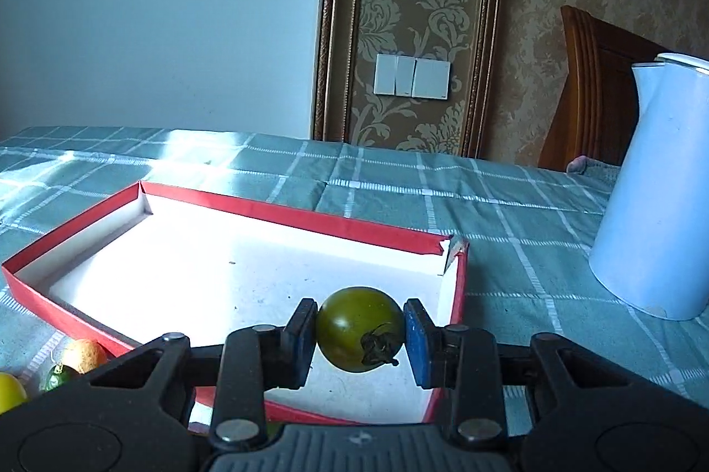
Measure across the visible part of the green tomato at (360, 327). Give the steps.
Real span ≈ 2.8 cm
Opposite edges: (360, 286), (360, 373)
Span in the image = 373 − 286 = 87 px
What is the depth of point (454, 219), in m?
0.45
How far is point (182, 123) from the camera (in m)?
0.89
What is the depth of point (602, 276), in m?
0.35
